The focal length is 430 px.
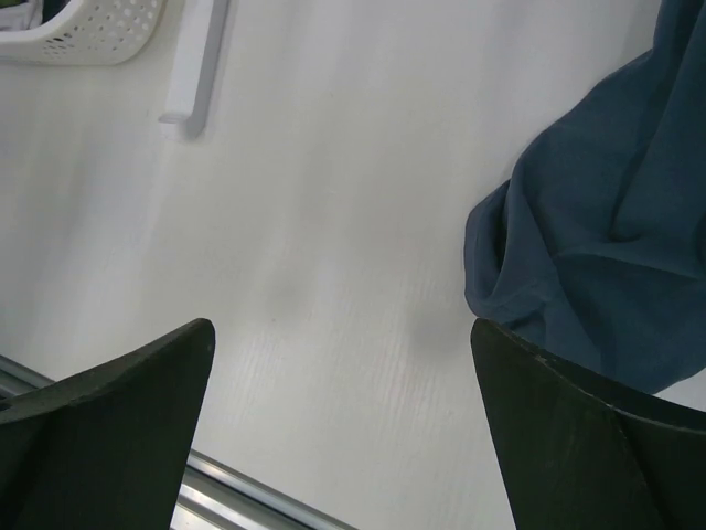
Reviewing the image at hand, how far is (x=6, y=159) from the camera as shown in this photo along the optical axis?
468mm

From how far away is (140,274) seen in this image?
0.40 meters

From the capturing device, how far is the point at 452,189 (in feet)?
1.02

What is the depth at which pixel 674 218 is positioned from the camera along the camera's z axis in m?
0.24

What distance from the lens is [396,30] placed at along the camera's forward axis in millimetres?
333

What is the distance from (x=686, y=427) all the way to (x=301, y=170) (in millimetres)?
318

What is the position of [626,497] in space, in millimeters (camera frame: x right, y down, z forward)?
(44, 36, 68)

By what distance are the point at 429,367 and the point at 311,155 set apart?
0.19m

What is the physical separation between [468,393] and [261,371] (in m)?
0.16

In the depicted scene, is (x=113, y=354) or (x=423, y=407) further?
(x=113, y=354)

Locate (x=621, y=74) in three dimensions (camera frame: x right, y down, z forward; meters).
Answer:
(0.167, -0.120, 0.265)

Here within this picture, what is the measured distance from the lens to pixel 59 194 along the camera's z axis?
438mm

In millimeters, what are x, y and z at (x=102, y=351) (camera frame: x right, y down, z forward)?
(-236, 78, 403)

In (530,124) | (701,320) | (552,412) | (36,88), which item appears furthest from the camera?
(36,88)

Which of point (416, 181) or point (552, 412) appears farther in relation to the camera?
point (416, 181)

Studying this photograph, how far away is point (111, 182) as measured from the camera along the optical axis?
415 millimetres

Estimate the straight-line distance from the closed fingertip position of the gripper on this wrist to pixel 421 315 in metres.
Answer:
0.17

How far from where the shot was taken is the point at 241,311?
35.8 cm

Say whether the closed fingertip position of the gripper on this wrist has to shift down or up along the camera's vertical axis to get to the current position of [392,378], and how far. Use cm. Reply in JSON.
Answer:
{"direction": "down", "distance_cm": 5.9}

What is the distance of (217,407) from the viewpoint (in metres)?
0.36

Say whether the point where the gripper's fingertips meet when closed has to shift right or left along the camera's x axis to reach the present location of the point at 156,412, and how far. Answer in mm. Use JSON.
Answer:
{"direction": "left", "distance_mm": 44}

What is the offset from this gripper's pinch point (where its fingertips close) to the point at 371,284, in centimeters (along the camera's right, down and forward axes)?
(1.7, -0.8, 17.5)

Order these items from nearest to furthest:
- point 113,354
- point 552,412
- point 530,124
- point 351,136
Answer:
point 552,412
point 530,124
point 351,136
point 113,354

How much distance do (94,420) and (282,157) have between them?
0.992 feet

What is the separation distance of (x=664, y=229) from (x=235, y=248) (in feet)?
0.99

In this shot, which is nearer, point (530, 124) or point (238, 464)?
point (530, 124)

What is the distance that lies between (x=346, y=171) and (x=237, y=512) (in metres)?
0.29
